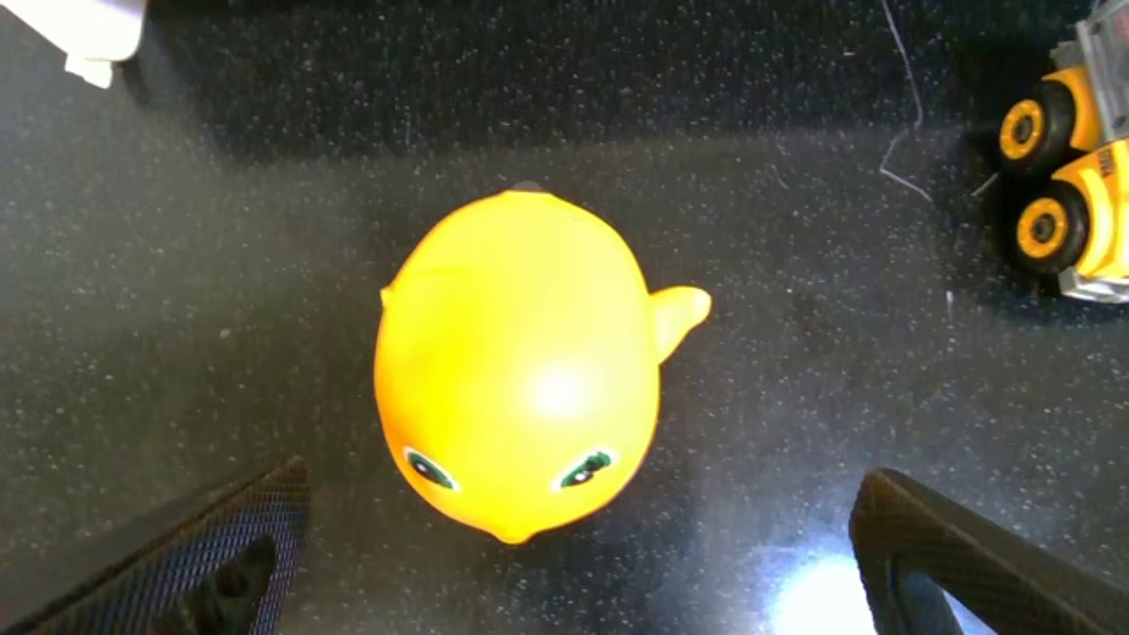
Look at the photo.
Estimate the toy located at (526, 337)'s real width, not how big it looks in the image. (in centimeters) 5.9 cm
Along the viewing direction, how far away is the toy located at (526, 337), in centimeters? 9.9 cm
